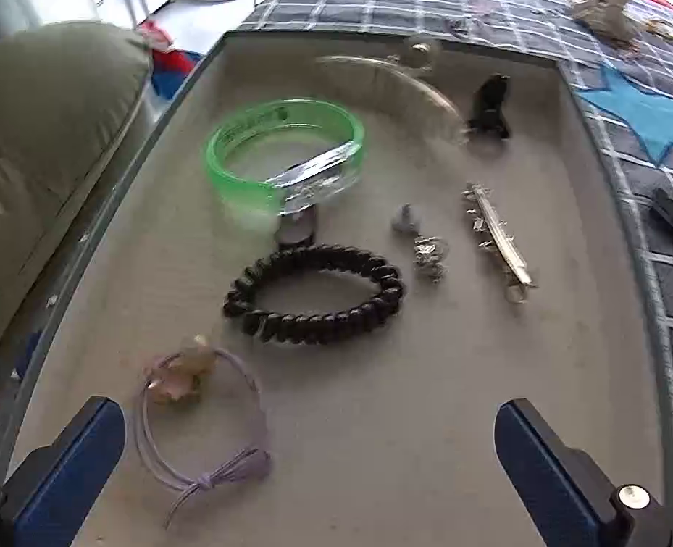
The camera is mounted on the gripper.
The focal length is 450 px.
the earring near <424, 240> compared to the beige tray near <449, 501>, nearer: the beige tray
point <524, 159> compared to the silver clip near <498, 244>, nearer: the silver clip near <498, 244>
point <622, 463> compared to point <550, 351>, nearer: point <622, 463>
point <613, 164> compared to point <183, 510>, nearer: point <183, 510>
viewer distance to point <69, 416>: 136 millimetres
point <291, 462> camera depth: 137 millimetres
